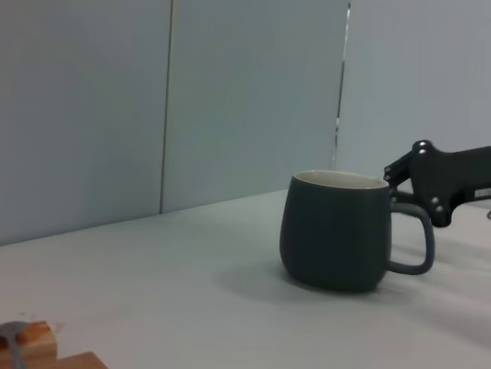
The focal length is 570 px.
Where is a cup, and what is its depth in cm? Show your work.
Location: (335, 230)
Opposite edges: (282, 223), (434, 244)
Apparent span = sqrt((434 - 282)^2 + (244 - 223)^2) = 153 px
True span ≈ 13.1 cm
Depth = focal length * true span / apparent span = 570 * 13.1 / 153 = 48.8 cm
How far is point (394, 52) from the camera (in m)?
0.875
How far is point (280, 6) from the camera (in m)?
0.775
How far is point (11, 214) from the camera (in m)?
0.538
